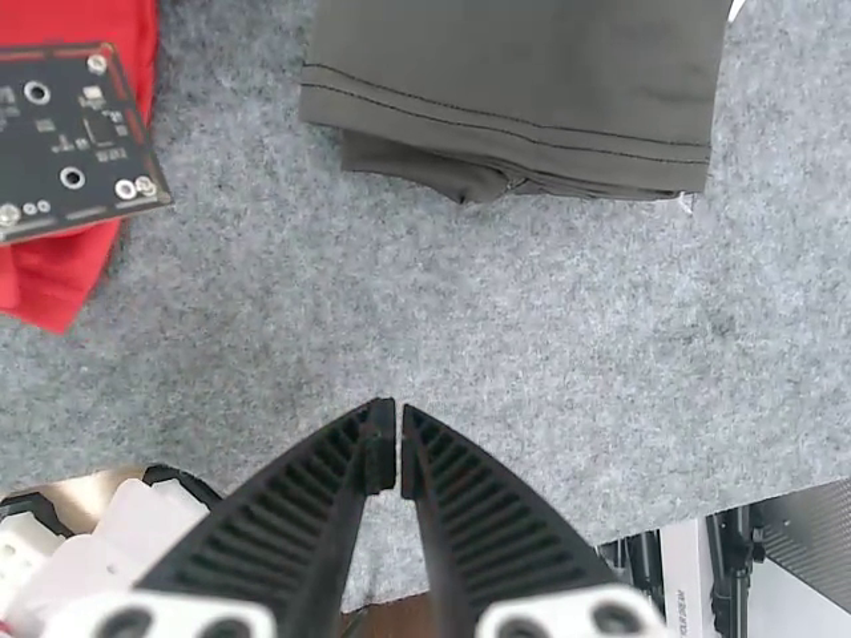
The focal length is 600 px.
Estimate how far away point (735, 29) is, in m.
0.264
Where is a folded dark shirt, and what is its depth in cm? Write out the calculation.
Pixel: (517, 79)
Opposite edges: (299, 102), (714, 102)
Size in the image = 714 - 299 = 415 px
True size ≈ 15.4 cm
Depth = focal length × true size / size in the image = 600 × 15.4 / 415 = 22.3 cm
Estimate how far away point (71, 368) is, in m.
0.232
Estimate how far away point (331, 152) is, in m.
0.237
